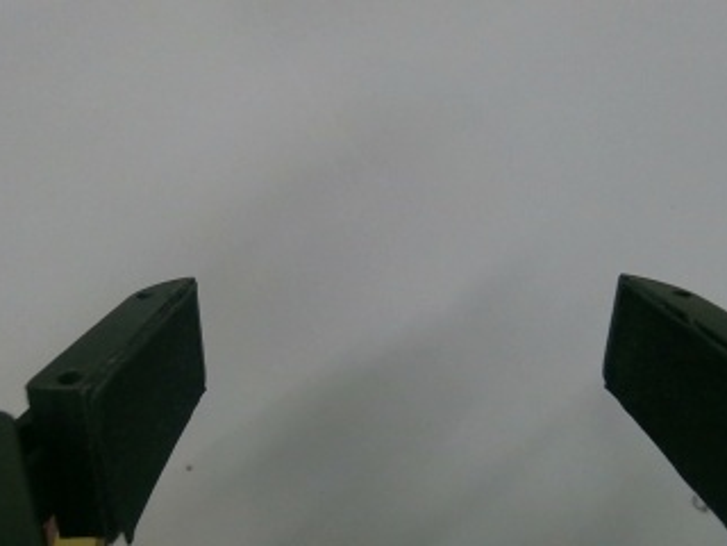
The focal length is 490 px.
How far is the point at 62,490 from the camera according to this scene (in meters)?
0.062

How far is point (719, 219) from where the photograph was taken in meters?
0.154

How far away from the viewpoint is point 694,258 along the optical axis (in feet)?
0.488

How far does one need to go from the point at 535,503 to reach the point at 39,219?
0.182 m

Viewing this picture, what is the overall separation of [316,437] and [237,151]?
4.22 inches

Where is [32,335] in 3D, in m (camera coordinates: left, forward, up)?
(0.104, 0.151, -0.020)

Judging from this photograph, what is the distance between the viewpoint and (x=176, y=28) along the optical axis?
217 millimetres

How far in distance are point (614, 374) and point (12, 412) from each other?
0.159 meters

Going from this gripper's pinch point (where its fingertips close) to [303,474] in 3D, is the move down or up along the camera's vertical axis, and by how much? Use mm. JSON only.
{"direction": "down", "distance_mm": 46}

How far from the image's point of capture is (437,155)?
17.3cm

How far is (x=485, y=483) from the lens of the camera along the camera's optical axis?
12.4 centimetres

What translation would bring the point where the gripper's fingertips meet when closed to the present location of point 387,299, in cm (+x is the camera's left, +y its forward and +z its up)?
(0.1, 3.6, -0.1)

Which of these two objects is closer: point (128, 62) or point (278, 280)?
point (278, 280)

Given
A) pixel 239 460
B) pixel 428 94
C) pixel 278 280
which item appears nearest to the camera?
pixel 239 460

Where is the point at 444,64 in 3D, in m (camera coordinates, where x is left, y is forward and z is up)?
(-0.032, 0.194, 0.082)

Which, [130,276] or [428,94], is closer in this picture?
[130,276]

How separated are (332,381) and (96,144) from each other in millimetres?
133

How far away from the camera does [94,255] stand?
16.3 centimetres

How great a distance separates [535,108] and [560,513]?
5.26 inches

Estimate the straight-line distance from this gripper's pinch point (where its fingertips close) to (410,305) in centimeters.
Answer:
3.5

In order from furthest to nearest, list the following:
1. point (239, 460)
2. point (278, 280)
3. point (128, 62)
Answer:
point (128, 62) > point (278, 280) > point (239, 460)

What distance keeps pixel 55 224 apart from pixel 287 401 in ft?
0.354

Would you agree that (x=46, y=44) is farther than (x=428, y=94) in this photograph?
Yes

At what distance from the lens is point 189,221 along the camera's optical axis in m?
0.167

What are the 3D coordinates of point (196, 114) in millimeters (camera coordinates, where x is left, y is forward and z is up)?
(66, 191, 62)

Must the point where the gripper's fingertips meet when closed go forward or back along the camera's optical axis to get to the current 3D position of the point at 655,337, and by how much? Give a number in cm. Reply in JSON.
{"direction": "back", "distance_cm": 2.6}

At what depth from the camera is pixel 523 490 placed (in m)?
0.122
